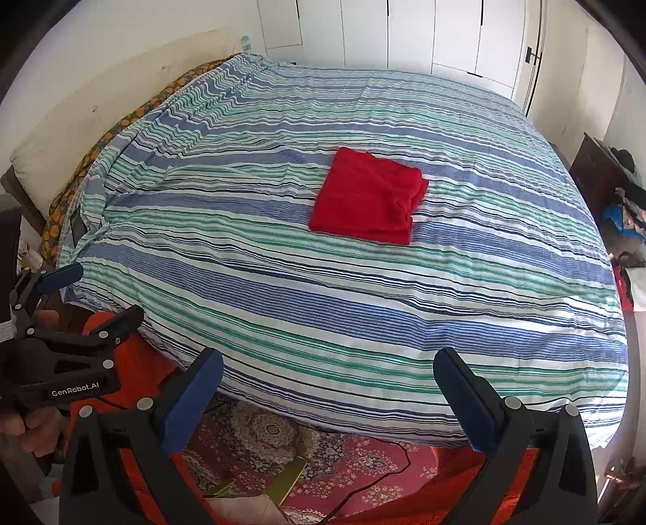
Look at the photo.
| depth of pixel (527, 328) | 0.29 metres |
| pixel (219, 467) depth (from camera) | 0.58 metres |
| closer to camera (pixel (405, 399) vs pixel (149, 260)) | Pixel (405, 399) |
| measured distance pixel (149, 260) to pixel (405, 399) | 0.53 metres |
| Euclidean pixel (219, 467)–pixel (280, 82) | 1.72 metres |
